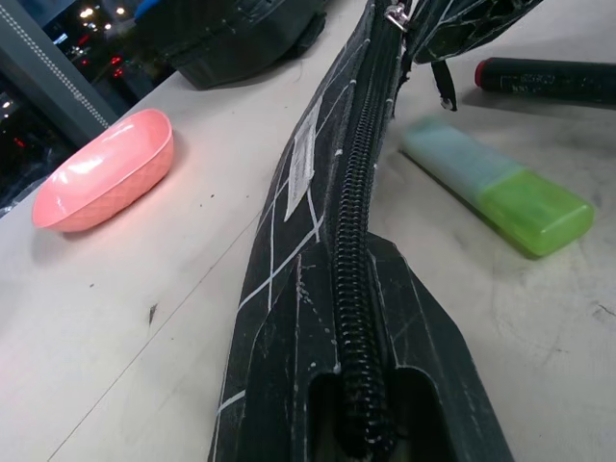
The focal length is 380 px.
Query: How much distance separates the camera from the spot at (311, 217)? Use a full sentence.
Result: The depth of the spot at (311, 217) is 10.8 centimetres.
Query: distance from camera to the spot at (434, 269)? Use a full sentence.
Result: The spot at (434, 269) lies at roughly 15.9 centimetres from the camera.
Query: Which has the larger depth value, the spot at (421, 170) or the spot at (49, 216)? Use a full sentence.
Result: Looking at the spot at (421, 170) and the spot at (49, 216), the one further back is the spot at (49, 216).
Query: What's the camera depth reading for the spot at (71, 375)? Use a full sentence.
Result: The spot at (71, 375) appears at a camera distance of 21.6 centimetres.
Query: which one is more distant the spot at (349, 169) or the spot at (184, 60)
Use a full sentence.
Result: Of the spot at (349, 169) and the spot at (184, 60), the one sitting further away is the spot at (184, 60).
